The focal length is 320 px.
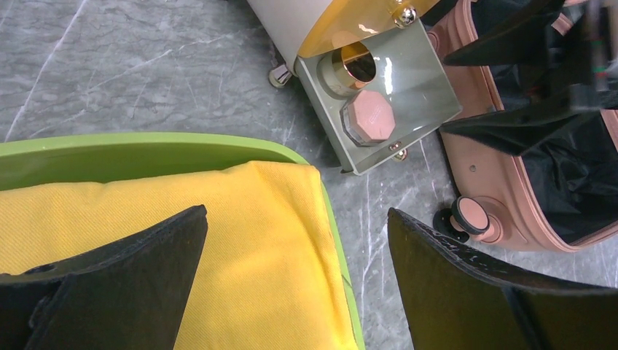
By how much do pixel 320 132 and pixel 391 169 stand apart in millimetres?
119

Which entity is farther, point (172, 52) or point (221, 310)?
point (172, 52)

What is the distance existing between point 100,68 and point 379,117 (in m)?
0.30

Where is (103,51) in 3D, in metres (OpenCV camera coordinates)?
(-0.196, -0.120, 0.298)

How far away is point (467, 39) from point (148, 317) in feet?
1.56

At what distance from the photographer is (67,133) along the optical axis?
0.27 m

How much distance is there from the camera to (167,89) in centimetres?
31.7

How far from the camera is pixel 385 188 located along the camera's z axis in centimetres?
42.4

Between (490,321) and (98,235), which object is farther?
(98,235)

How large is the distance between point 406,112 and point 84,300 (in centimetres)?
42.6

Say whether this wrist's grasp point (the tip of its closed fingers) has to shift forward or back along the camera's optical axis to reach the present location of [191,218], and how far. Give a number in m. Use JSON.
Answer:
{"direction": "back", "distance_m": 0.019}

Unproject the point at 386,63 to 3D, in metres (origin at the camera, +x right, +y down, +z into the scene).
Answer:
(0.109, -0.158, 0.436)

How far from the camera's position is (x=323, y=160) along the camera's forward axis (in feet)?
1.27

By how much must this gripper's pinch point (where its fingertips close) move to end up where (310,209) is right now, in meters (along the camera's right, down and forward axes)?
(0.008, 0.008, 0.099)

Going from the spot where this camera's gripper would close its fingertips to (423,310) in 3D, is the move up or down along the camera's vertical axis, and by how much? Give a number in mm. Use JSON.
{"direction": "down", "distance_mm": 27}

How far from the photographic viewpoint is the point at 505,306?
61mm

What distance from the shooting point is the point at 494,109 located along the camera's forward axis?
1.306 feet

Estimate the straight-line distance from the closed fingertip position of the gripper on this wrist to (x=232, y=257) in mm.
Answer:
101

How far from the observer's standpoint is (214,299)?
21.5 cm

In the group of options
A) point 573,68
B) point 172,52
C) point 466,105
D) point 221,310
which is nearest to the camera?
point 221,310

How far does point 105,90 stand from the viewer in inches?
11.40

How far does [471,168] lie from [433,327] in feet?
1.32

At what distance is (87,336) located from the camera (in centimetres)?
7.0

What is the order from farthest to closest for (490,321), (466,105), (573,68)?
(466,105) > (573,68) > (490,321)

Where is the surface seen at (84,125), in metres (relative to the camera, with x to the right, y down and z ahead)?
(-0.197, -0.046, 0.274)

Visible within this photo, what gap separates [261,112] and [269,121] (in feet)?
0.04

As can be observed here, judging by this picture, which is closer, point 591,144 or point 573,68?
point 573,68
